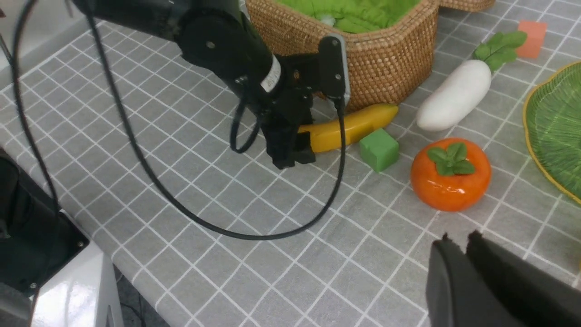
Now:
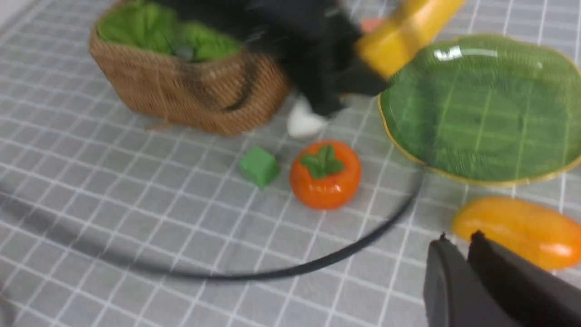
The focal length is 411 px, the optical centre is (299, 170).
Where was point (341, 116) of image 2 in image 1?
[475, 117]
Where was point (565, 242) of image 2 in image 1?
out of view
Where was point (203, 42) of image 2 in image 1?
[347, 14]
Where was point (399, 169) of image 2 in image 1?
[530, 187]
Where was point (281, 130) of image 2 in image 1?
[408, 118]
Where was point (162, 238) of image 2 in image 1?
[273, 195]
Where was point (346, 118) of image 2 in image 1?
[480, 120]
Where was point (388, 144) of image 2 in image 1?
[523, 158]
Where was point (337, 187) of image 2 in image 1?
[460, 189]
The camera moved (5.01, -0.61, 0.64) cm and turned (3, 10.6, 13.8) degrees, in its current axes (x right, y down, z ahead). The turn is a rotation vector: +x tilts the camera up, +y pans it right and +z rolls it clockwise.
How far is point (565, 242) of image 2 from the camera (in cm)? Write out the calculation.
Match in image 1: out of view, so can't triangulate
Depth ≈ 37.2 cm
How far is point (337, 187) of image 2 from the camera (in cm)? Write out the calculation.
Match in image 1: (460, 189)
Lens distortion: small
Without the rotation = (460, 189) rotated by (-3, -10.6, -13.8) degrees = (381, 181)
Parallax in x = 381 - 337 = 44 px
Pixels from centre = 381 - 299 = 82 px
Depth = (focal length · move right - pixels from centre · move ahead) / parallax = (411 · 5.01 - 82 · 0.64) / 44 = (2059.11 - 52.48) / 44 = 2006.63 / 44 = 45.6 cm
